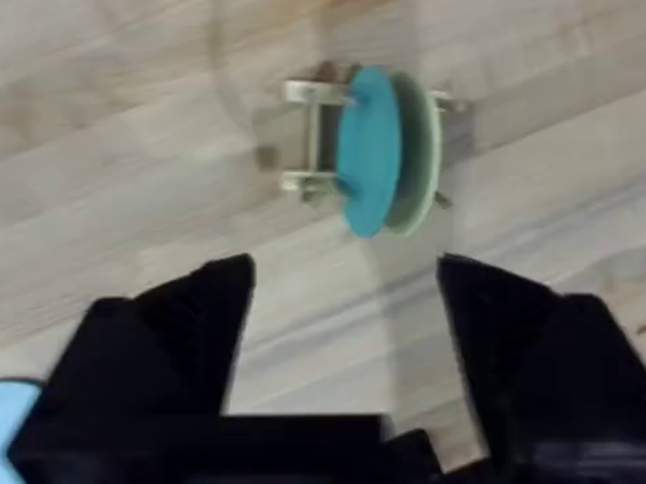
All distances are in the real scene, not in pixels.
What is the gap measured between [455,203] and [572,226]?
11.5cm

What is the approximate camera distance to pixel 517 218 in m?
0.431

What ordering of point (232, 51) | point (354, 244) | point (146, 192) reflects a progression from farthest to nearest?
point (354, 244) > point (146, 192) > point (232, 51)

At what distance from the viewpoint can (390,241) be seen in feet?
1.402

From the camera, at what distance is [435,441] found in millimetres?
505

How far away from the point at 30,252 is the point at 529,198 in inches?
16.45

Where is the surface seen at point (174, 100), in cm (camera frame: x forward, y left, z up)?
(37.2, 11.1, 10.7)

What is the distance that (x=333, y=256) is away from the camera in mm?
427

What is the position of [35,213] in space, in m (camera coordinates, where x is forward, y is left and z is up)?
(0.392, 0.223, 0.023)

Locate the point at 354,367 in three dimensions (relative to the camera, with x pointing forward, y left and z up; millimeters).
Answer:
(467, -30, -119)

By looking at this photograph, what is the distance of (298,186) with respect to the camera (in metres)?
0.390

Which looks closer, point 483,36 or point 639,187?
point 483,36

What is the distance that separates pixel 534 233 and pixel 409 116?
0.666 feet

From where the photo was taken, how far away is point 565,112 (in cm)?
40.2

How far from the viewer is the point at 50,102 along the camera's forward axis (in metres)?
0.365

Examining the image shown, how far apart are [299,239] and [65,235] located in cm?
18.6

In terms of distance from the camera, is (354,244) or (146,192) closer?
(146,192)

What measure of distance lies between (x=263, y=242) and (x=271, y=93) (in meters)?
0.122

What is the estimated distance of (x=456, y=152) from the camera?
1.330ft

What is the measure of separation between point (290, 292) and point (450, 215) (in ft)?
0.509

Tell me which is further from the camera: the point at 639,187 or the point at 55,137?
the point at 639,187

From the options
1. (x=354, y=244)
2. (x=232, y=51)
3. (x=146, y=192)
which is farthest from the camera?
(x=354, y=244)

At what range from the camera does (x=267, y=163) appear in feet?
1.294
